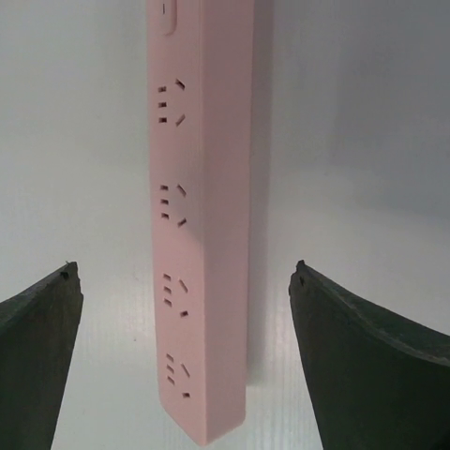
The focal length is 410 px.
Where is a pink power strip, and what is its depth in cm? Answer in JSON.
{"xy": [200, 28], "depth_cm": 14.8}
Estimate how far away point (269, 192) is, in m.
0.192
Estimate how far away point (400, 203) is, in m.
0.171
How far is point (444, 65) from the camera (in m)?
0.155
